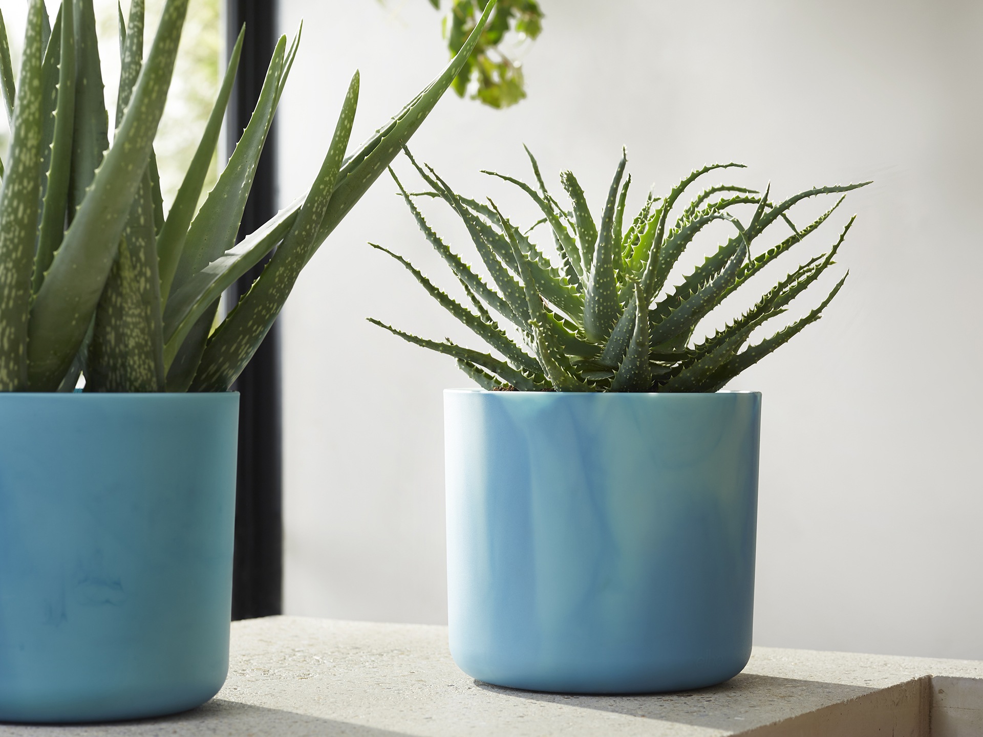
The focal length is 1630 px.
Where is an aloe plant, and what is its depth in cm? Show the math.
Position in the image: (617, 287)
Edge pixels: (369, 319), (841, 279)
Apparent span = sqrt((841 - 369)^2 + (319 - 279)^2) = 474 px
Actual span ≈ 24.4 cm
Depth = focal length * actual span / apparent span = 1630 * 24.4 / 474 = 83.9 cm
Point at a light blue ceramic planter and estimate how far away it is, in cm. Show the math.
Position in the image: (601, 539)
Edge pixels: (447, 541), (754, 533)
Apparent span = sqrt((754 - 447)^2 + (541 - 533)^2) = 307 px
Actual span ≈ 15.2 cm
Depth = focal length * actual span / apparent span = 1630 * 15.2 / 307 = 80.7 cm
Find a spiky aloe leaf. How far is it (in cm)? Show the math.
Position in the image: (276, 272)
Edge pixels: (211, 390), (356, 72)
Apparent span = sqrt((356 - 211)^2 + (390 - 72)^2) = 349 px
Actual span ≈ 17.0 cm
Depth = focal length * actual span / apparent span = 1630 * 17.0 / 349 = 79.4 cm
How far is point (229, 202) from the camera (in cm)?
81.1
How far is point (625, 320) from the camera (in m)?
0.810
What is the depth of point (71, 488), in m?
0.727
